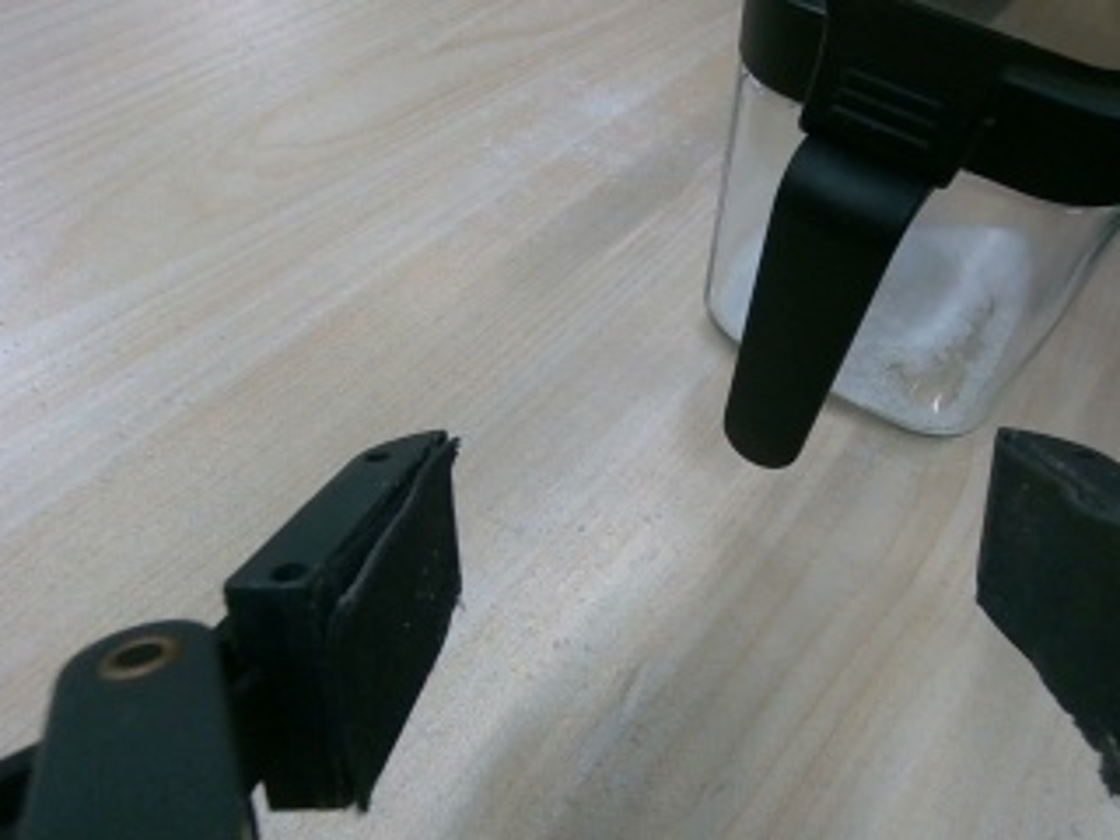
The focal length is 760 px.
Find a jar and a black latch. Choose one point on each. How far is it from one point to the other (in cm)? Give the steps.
Jar: at (950, 316), depth ≈ 14.2 cm
Black latch: at (803, 295), depth ≈ 11.5 cm
Difference in the image plane ≈ 3.3 cm
Depth difference = 14.2 - 11.5 = 2.7 cm
Total distance = √(difference in the image plane² + depth difference²) = √(3.3² + 2.7²) = 4.3 cm
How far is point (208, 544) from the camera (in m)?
0.145
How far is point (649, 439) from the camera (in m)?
0.168
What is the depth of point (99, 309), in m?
0.177
